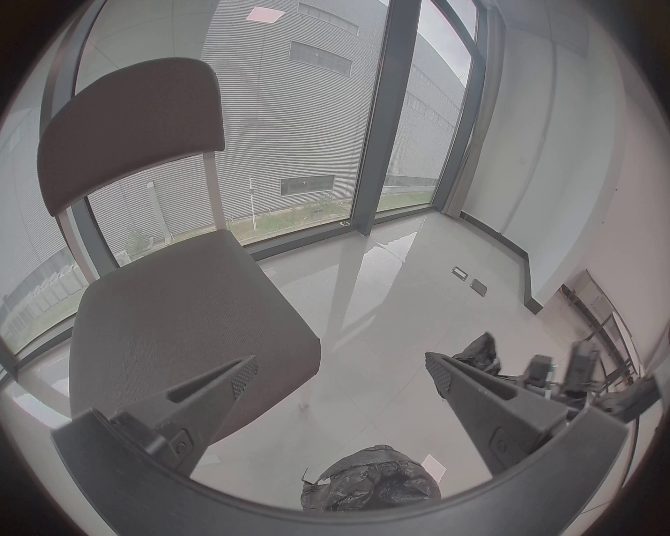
**Question:** Out of the surface at (x=201, y=382) and the surface at (x=192, y=300), which one is the farther away? Return JSON.
**Answer:** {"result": "surface at (x=192, y=300)"}

**Question:** distance from camera to the surface at (x=192, y=141)? In cm, please. Return JSON.
**Answer:** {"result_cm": 22.6}

**Question:** Let me check the distance from the surface at (x=473, y=151) to the surface at (x=442, y=296). In cm, please. Return JSON.
**Answer:** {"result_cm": 188.8}

**Question:** Please report the distance between the lens and the surface at (x=288, y=332). In cm, please. Return JSON.
**Answer:** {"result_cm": 20.3}

